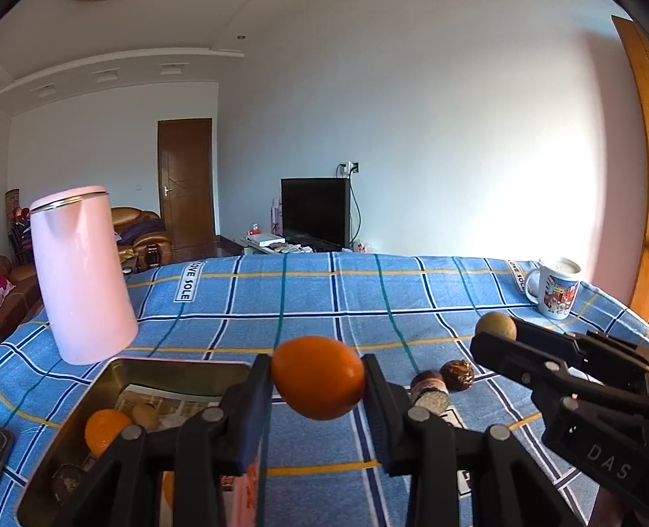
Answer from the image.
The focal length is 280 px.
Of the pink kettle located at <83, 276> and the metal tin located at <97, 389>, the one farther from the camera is the pink kettle.
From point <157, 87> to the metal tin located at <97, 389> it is 463.7 centimeters.
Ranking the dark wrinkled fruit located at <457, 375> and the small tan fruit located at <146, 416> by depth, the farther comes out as the dark wrinkled fruit.
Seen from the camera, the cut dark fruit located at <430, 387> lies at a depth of 20.7 centimeters.
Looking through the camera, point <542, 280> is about 39.4 centimeters away.
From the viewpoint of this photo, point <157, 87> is 302.0 centimeters away.
